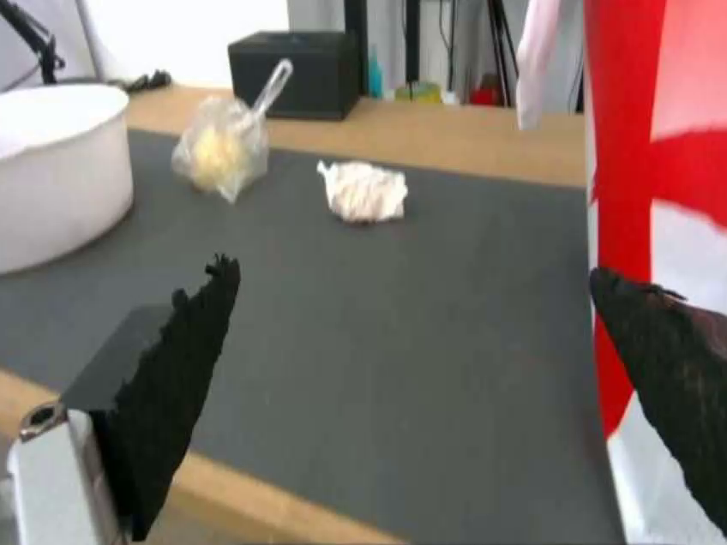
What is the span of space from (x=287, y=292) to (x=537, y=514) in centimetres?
24.3

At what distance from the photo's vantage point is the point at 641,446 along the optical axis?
0.197m

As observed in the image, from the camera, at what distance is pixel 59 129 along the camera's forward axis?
0.547m

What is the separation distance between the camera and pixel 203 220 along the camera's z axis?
478 millimetres

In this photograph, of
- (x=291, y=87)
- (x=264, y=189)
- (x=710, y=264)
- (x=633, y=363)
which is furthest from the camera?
(x=291, y=87)

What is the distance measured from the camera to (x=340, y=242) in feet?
1.433

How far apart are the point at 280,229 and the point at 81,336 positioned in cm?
19.5

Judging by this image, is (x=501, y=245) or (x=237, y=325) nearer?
(x=237, y=325)

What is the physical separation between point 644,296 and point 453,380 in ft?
0.704

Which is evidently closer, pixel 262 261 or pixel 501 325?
pixel 501 325

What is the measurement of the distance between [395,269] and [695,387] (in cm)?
32.2

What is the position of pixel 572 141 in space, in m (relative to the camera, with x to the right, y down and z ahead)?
(0.314, -0.148, 0.613)

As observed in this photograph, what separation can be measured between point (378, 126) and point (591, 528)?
560 millimetres

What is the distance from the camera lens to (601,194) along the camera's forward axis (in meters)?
0.213

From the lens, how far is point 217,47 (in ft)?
3.079

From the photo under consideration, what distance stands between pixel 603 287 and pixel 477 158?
49.0 centimetres

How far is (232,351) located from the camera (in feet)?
1.095

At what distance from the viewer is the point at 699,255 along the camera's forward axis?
6.05 inches

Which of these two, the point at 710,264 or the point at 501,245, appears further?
the point at 501,245

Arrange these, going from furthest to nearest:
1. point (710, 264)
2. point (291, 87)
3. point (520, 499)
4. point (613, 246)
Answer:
point (291, 87), point (520, 499), point (613, 246), point (710, 264)

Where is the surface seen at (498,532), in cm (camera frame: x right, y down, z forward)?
(7.6, 10.9, 22.9)

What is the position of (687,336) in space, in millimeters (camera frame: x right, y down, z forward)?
(67, 10, 83)

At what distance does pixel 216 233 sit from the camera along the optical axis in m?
0.458
